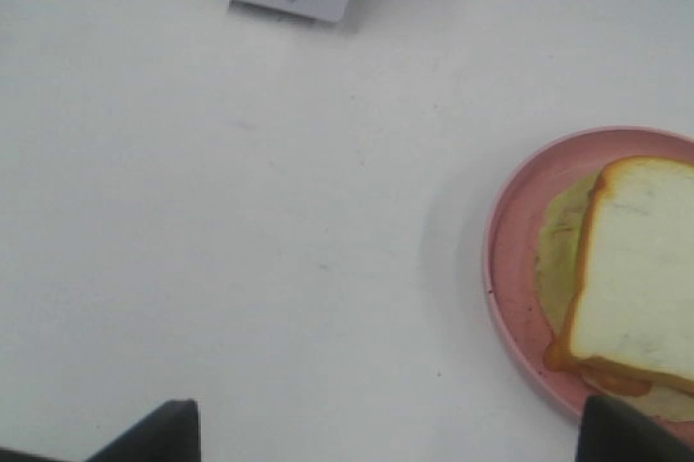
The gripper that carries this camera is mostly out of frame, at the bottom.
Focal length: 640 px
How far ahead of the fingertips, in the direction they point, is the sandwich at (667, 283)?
221 millimetres
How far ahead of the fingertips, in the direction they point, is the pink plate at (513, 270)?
264 millimetres
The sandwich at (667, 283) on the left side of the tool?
nope
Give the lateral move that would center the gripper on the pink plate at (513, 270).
right by 80 millimetres
